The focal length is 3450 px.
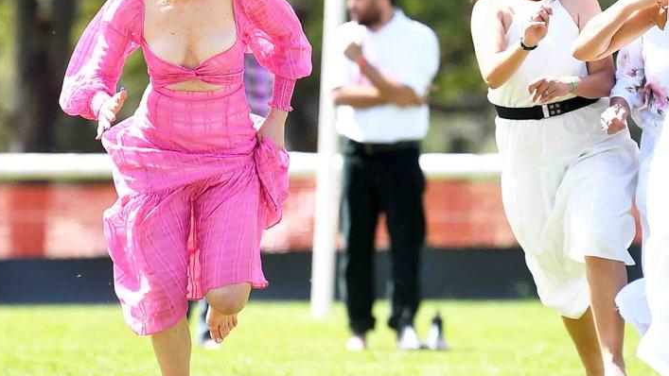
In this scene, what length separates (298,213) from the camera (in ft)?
103

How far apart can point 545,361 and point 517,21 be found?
573 cm

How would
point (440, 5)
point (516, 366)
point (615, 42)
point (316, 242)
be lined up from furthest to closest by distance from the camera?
point (440, 5) > point (316, 242) > point (516, 366) > point (615, 42)

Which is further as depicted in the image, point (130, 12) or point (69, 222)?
point (69, 222)

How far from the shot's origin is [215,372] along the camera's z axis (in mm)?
18162

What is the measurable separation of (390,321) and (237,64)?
8920 mm

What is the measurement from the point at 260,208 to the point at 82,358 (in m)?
6.66

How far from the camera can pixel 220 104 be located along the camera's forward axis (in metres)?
13.2

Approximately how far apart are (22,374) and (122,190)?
479cm

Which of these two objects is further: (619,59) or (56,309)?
(56,309)

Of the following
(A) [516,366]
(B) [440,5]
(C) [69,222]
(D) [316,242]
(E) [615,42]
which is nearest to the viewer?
(E) [615,42]

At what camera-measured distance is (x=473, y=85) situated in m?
67.2

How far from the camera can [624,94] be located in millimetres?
14357

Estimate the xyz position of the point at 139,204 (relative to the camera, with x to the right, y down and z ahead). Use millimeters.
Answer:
(-741, 63, 13118)

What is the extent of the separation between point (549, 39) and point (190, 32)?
2.09 metres

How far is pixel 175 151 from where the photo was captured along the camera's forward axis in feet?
43.1

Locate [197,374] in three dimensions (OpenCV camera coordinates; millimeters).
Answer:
(-713, 971, 17942)

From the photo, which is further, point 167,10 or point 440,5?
point 440,5

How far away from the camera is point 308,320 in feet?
85.5

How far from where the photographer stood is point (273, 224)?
13.7m

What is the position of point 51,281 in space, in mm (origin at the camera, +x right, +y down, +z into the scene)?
(-2378, 784, 29014)

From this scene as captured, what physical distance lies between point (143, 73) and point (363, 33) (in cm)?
4510

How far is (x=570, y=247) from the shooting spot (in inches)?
573
